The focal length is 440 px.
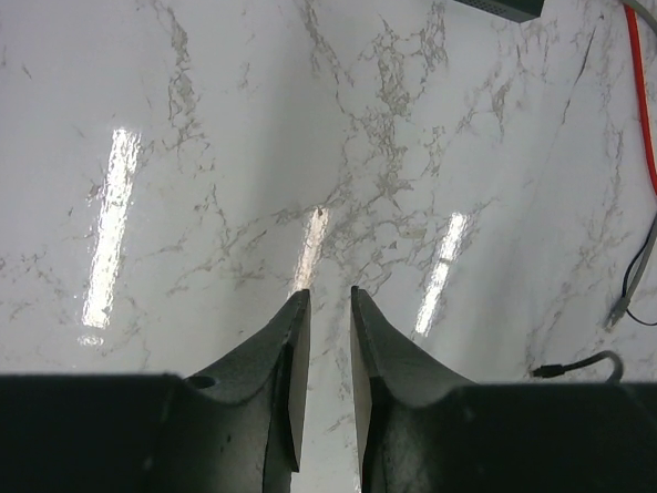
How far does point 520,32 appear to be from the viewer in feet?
1.193

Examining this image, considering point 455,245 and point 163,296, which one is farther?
point 455,245

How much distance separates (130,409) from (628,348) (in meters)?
0.611

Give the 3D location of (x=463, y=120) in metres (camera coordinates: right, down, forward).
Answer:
(0.116, -0.109, 0.371)

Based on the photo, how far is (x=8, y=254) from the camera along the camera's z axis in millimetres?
303

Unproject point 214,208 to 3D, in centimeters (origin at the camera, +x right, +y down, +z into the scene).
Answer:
(-8.7, -2.9, 33.4)

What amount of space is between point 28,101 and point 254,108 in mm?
147

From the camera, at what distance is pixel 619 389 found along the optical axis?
1.29 inches

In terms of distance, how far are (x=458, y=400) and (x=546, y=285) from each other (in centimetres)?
45.8

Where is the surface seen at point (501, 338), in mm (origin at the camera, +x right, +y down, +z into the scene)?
(179, 95, 446)

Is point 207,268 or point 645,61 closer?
point 207,268

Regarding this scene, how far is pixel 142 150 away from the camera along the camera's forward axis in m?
0.309

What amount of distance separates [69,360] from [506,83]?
42.4 centimetres

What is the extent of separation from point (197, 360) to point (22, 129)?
21.1 centimetres

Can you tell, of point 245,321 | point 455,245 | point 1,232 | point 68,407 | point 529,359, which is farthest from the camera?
point 529,359

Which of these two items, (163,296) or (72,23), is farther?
(163,296)

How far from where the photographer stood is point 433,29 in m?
0.343

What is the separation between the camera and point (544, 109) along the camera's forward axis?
0.389m

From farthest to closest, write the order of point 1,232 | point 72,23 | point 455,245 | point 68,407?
point 455,245 > point 1,232 > point 72,23 > point 68,407

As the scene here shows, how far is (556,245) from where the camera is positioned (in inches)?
17.08

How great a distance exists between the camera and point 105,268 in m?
0.324

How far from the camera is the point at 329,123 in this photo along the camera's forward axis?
34.1 cm

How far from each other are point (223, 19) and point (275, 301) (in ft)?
0.713
